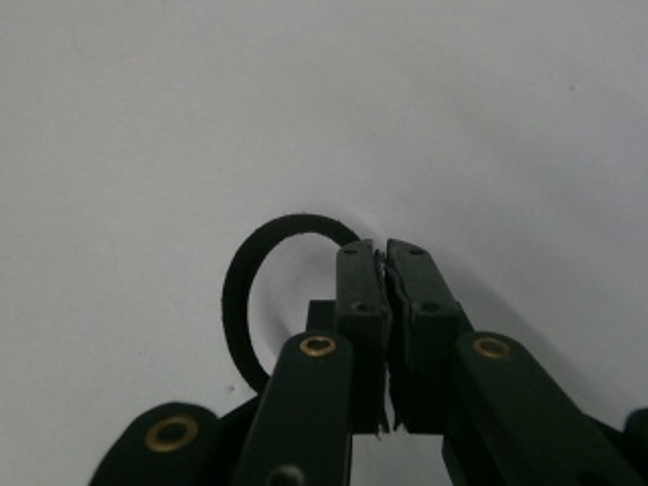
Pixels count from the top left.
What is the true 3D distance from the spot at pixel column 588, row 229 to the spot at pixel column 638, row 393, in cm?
roughly 4.3cm
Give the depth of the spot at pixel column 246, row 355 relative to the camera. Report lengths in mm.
roughly 118mm
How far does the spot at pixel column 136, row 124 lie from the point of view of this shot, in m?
roughly 0.159m
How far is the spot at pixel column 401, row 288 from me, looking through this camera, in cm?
roughly 8.4cm
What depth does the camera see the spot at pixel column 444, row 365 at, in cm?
roughly 7.4cm
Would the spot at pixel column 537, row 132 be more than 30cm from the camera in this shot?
no
